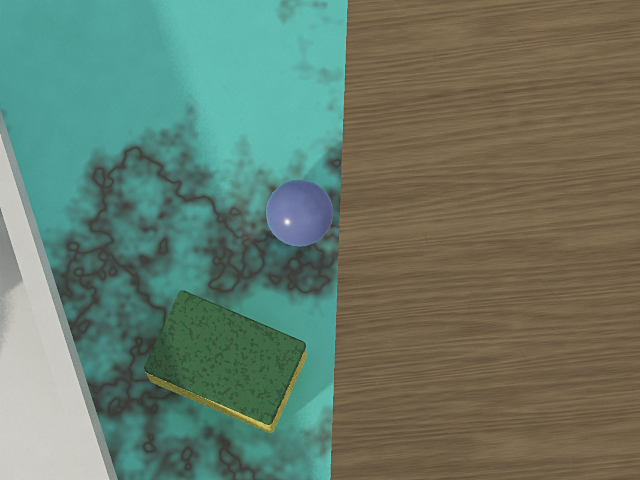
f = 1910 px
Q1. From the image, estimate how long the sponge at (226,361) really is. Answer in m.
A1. 0.088

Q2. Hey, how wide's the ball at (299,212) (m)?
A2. 0.042

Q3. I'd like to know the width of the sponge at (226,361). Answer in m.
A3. 0.059

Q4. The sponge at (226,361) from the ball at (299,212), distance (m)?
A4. 0.104

